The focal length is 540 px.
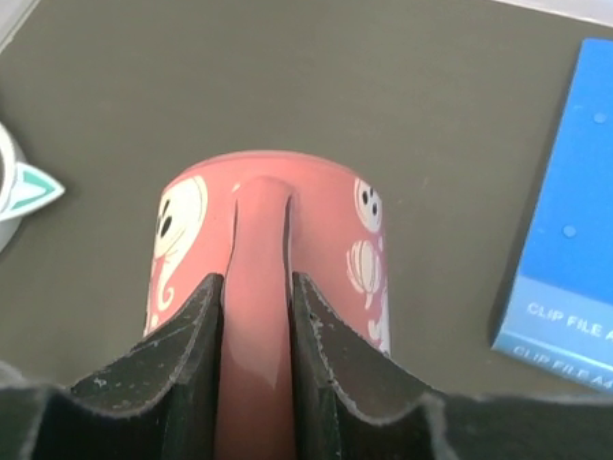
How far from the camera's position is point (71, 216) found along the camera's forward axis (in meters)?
0.41

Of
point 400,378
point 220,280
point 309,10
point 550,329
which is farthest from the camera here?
point 309,10

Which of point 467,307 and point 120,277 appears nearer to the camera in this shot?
point 467,307

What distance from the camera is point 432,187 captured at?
1.243 ft

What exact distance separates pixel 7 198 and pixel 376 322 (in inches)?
13.55

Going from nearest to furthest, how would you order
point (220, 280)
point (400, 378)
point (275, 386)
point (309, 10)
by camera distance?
point (400, 378) → point (275, 386) → point (220, 280) → point (309, 10)

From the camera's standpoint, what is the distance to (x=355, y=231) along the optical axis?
0.16 metres

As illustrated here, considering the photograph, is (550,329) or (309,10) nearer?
(550,329)

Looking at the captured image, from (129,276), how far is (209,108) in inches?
5.88

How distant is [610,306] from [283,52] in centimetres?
29.9

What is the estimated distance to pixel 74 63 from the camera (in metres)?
0.47

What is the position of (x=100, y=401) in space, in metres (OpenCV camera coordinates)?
(-0.026, 0.021, 0.066)

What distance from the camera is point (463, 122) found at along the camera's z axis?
39.4 cm

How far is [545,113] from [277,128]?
0.19 meters

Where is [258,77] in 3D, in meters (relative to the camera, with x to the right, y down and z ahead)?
(-0.040, -0.126, 0.435)

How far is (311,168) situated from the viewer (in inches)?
6.29

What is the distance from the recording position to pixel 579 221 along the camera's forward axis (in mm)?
343

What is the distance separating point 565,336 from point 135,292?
28.0 centimetres

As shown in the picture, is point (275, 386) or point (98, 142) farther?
point (98, 142)

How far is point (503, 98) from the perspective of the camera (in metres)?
0.40

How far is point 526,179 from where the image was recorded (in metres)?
0.37

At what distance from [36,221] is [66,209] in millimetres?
27

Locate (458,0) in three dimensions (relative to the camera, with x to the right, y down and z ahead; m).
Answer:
(0.122, -0.186, 0.433)
